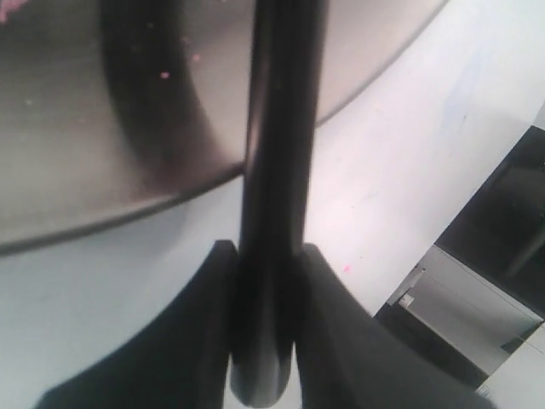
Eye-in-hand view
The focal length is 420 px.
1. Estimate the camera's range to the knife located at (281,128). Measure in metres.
Roughly 0.089 m.
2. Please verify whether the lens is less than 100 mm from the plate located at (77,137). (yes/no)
Yes.
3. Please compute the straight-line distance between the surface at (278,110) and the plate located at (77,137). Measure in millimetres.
Roughly 38 mm.
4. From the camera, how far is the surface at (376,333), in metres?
Roughly 0.077 m.
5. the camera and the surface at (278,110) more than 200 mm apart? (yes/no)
No.
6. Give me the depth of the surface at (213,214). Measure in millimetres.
Roughly 123 mm.
